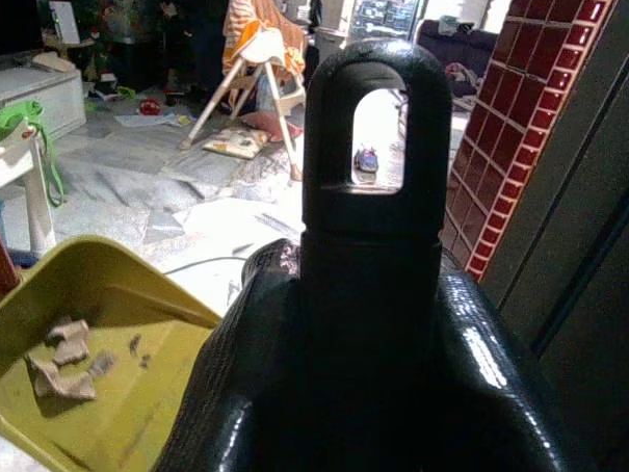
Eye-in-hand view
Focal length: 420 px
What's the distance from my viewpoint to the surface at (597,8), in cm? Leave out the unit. 34.6
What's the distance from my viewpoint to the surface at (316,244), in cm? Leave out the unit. 6.3
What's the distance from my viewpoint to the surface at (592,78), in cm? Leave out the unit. 35.8
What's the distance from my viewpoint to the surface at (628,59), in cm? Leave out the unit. 34.3
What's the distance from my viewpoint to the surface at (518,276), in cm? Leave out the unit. 46.2
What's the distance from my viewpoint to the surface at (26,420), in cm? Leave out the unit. 47.9
